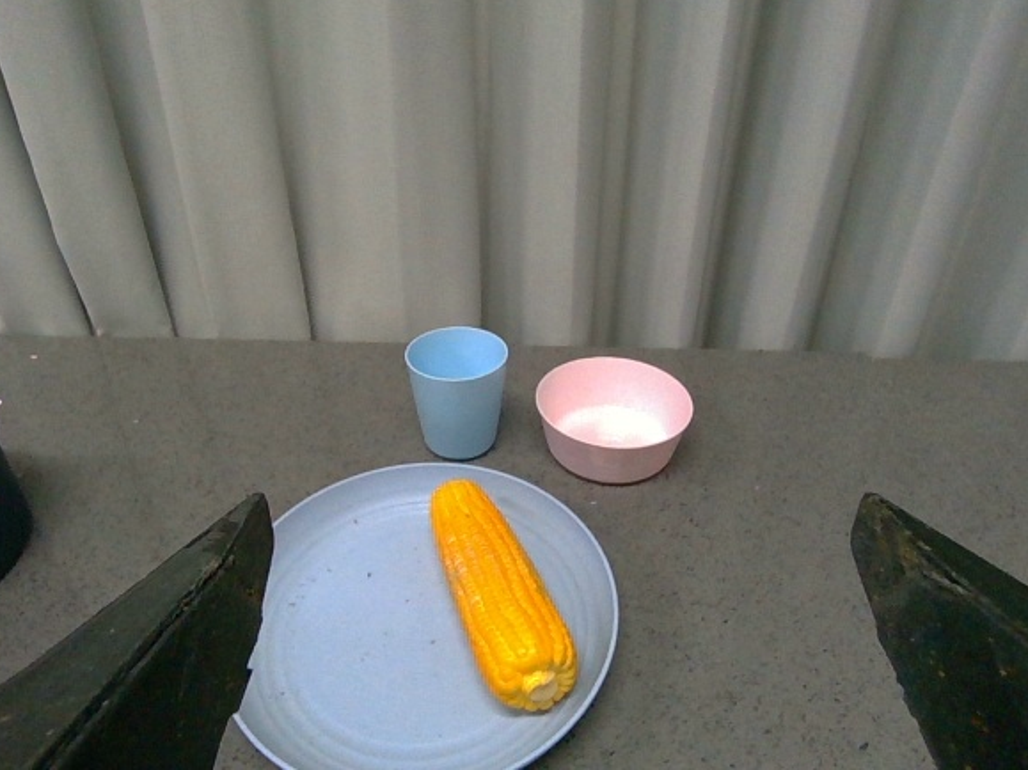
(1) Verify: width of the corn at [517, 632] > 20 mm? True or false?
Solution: true
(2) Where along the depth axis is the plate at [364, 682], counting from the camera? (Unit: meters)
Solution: I'd estimate 0.383 m.
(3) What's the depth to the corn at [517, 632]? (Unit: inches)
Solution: It's 14.1 in away.
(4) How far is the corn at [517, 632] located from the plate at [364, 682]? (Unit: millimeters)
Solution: approx 93 mm
